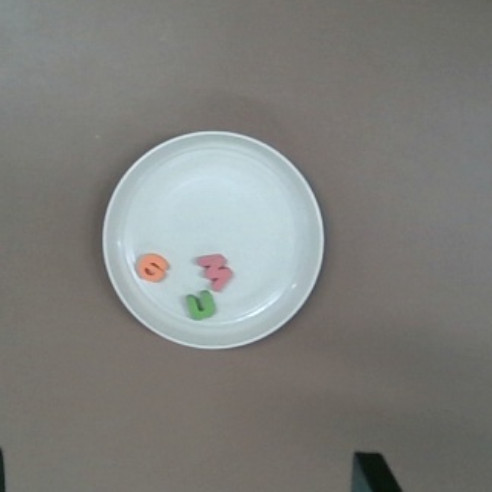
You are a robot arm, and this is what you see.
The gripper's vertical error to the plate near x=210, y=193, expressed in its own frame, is 7 cm up.
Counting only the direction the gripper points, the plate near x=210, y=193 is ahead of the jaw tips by 39 cm.
